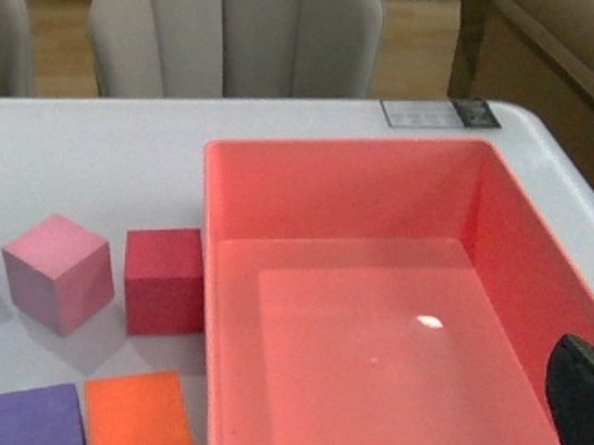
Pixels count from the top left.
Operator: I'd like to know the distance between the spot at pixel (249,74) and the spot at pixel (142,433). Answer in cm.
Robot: About 79 cm
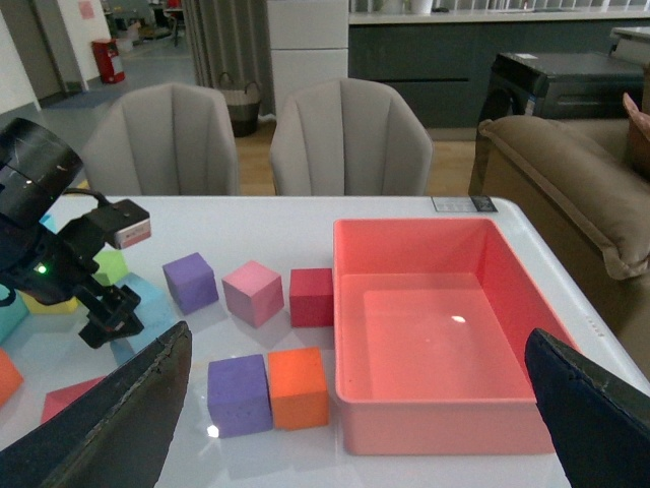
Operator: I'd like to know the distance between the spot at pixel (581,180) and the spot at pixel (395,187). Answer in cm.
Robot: About 52 cm
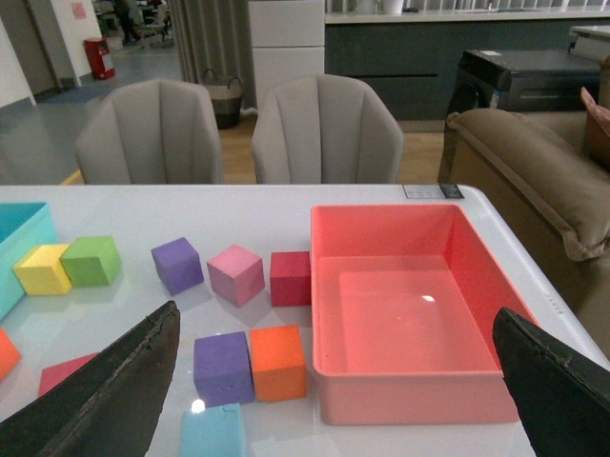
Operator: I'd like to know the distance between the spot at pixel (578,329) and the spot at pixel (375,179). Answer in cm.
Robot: About 69 cm
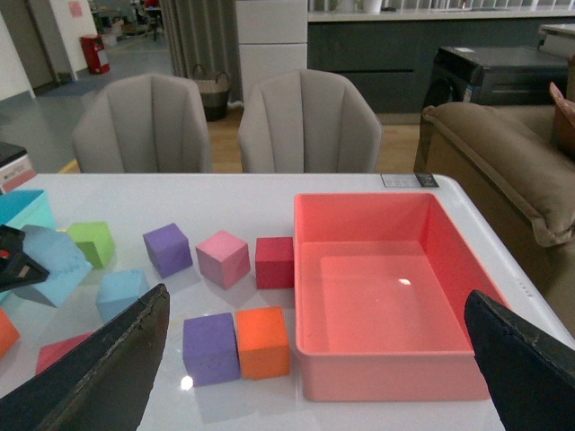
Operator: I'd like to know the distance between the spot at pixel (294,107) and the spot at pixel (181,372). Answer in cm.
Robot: About 83 cm
